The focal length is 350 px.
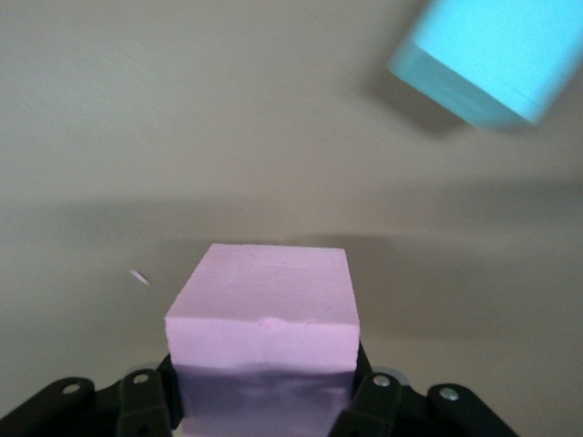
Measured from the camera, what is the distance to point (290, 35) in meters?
0.211

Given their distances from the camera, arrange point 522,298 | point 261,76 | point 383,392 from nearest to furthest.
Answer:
1. point 383,392
2. point 261,76
3. point 522,298

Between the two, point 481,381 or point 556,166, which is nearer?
point 556,166

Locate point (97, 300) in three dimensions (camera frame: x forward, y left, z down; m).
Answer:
(0.260, 0.146, 0.058)

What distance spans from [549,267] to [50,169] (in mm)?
344

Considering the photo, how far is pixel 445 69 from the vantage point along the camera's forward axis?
16.1 centimetres

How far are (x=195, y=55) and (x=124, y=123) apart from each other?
0.210 feet

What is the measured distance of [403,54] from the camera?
0.686 feet

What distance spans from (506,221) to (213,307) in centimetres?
20.3

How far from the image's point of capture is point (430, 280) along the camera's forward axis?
24.1 cm

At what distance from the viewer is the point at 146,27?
21.5 cm

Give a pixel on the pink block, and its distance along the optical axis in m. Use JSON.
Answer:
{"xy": [265, 309], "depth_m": 0.114}

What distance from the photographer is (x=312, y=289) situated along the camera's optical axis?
12.9cm

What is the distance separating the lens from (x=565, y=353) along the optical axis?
0.248 meters

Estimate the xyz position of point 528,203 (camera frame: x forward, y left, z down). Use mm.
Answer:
(225, -151, -12)

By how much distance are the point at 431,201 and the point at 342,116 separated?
0.079 metres

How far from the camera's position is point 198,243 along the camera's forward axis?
245 mm

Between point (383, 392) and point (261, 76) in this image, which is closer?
point (383, 392)
